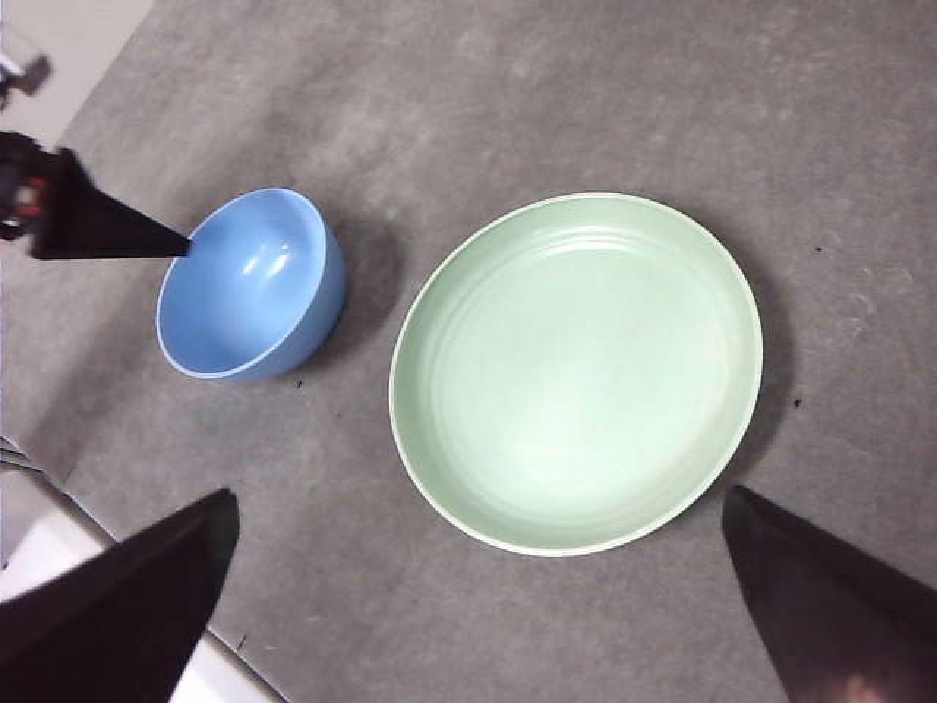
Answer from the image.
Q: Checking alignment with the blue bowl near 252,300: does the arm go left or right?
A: Left
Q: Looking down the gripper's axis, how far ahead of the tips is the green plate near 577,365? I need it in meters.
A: Approximately 0.230m
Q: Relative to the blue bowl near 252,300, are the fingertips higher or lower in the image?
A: Lower
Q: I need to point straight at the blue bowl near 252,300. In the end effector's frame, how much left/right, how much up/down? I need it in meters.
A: Left 0.165m / down 0.068m
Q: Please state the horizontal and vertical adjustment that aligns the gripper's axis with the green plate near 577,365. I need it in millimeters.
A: Right 53mm / down 67mm
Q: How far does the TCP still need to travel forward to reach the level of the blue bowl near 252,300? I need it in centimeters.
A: Approximately 35.6cm
